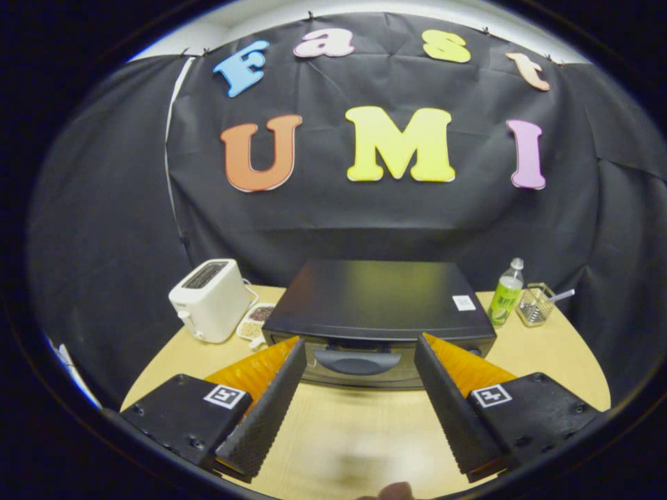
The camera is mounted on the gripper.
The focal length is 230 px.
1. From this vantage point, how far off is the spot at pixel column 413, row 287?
The depth is 34.0 centimetres.
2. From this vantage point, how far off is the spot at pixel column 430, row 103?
The depth is 57.3 centimetres.
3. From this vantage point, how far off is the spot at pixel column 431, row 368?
The depth is 9.9 centimetres.
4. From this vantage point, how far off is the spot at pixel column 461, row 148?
The depth is 60.5 centimetres.
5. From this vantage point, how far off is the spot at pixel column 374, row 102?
The depth is 61.4 centimetres.
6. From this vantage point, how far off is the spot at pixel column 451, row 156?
The depth is 62.3 centimetres.
